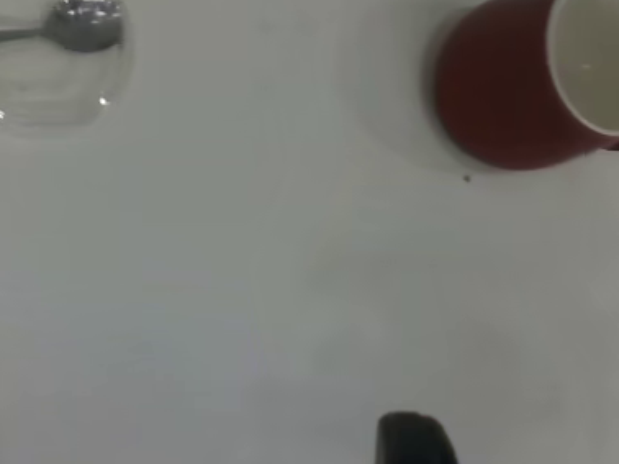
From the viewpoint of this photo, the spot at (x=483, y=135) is 0.518 m away.
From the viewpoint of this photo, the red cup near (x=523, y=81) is 0.485 m away.
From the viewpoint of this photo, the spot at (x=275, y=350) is 0.482 m away.
